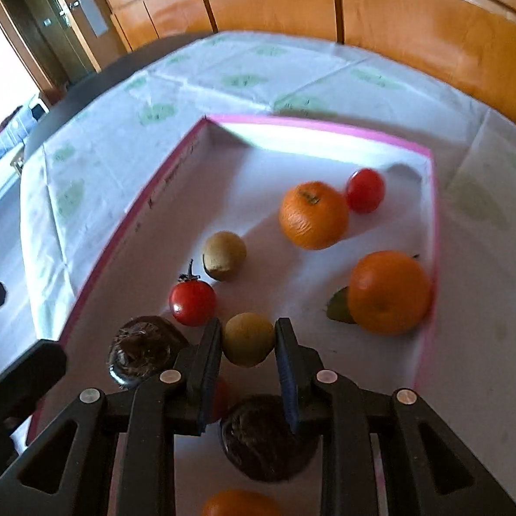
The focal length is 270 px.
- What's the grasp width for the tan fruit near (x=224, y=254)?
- Around 2.4 centimetres.
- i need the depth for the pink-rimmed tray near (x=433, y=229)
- Around 12.1 centimetres.
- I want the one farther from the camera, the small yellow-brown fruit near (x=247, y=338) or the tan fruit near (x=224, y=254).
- The tan fruit.
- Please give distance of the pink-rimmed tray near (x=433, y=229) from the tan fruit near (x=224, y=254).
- Around 11.8 centimetres.
